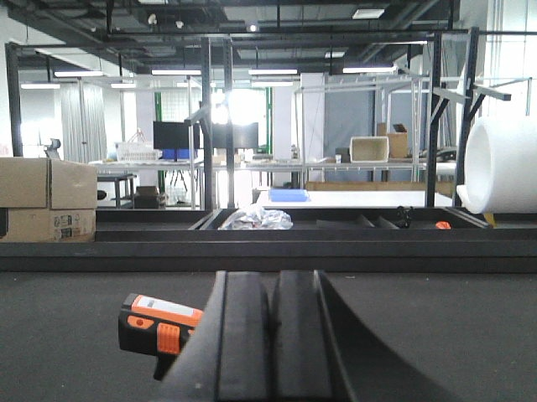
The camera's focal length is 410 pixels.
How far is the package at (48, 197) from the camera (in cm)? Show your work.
Actual span ≈ 21.2 cm
Edges: (48, 159), (48, 240)
Span in the image = 240 - 159 = 81 px
Depth = focal length * actual span / span in the image = 410 * 21.2 / 81 = 107.3 cm
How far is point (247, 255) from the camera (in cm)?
104.9
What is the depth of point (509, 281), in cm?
96.4
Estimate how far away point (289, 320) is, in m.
0.089
